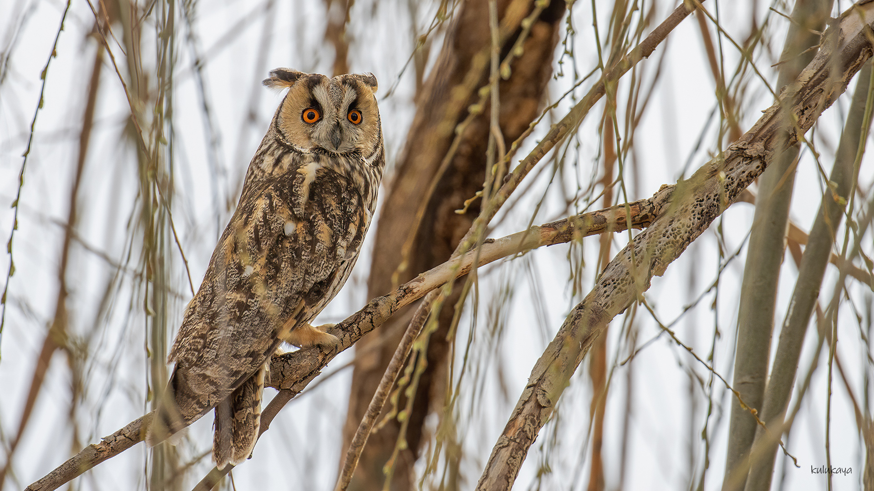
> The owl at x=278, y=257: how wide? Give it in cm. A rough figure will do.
12 cm.
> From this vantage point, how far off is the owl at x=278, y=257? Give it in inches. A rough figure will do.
33 in.
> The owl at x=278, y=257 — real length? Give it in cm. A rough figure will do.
37 cm.
